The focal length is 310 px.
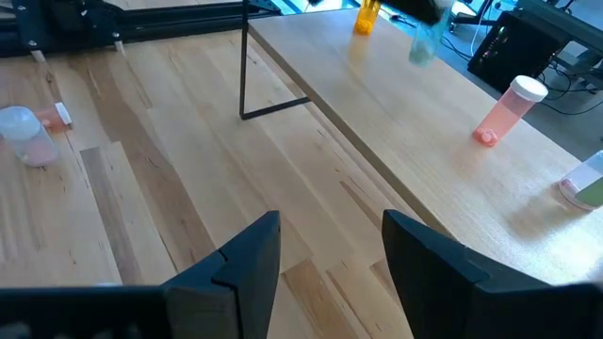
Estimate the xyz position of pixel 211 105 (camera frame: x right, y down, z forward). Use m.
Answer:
(-0.145, -0.097, 0.459)

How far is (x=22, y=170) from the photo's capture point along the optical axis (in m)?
0.33

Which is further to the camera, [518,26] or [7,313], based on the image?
[518,26]

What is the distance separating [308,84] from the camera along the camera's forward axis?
289 mm

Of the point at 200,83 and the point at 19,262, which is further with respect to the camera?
the point at 200,83

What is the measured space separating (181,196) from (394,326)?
10.62 inches

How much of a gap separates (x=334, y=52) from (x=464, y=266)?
1.016 feet

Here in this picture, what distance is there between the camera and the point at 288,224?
35.7 cm

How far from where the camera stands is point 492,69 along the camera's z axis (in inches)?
98.25

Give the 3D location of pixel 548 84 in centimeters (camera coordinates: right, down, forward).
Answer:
(204.9, -73.3, 257.3)

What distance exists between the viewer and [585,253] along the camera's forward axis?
0.22 meters

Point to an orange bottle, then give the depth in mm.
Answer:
(366, 14), 372 mm

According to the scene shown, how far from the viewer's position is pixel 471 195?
0.24 m

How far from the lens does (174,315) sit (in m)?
0.04

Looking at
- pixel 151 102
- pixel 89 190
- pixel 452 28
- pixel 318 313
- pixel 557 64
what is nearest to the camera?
pixel 318 313

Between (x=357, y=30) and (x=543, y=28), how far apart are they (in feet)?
8.39

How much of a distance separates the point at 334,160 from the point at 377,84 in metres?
0.15

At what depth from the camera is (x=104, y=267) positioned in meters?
0.29
